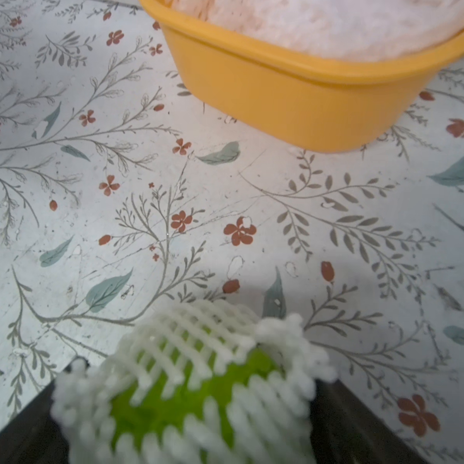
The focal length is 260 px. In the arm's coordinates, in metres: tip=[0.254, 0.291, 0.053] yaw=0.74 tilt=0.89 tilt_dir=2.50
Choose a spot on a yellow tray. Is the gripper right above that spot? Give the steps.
Yellow tray: pixel (327, 105)
Going straight down, the gripper lands at: (198, 375)
Gap right in the picture: about 0.059 m
Gap up in the picture: about 0.097 m
Picture right, in the arm's axes = (cos(yaw), sin(yaw)) = (cos(0.74), sin(0.74)) = (0.738, 0.674)
Picture up, in the arm's axes = (-sin(yaw), cos(yaw)) = (-0.674, 0.738)
Move = gap right * picture right + gap up * picture up = 0.059 * (0.738, 0.674) + 0.097 * (-0.674, 0.738) = (-0.022, 0.111) m
Goal = tip + move = (0.254, 0.291) + (-0.022, 0.111) = (0.232, 0.402) m
Length of the move = sqrt((-0.022)^2 + 0.111^2) = 0.113 m
Lined up (within 0.02 m)? 0.113 >= 0.02, so no
